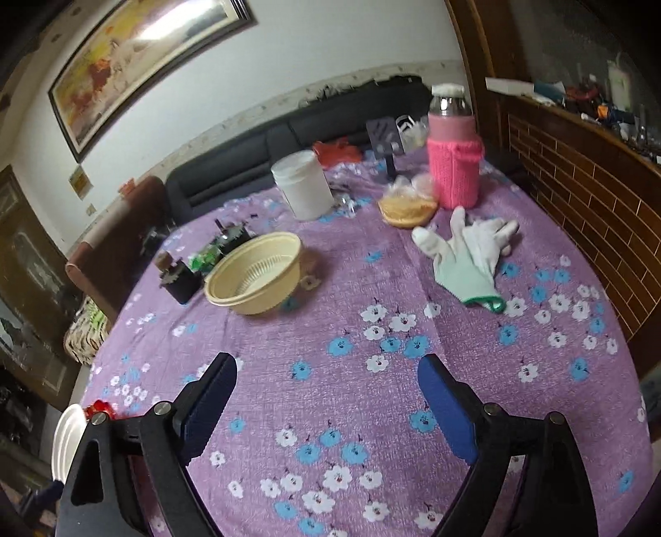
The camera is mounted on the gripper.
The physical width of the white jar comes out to 8 centimeters.
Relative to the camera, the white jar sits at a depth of 38 centimeters.
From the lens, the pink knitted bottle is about 26 centimeters away.
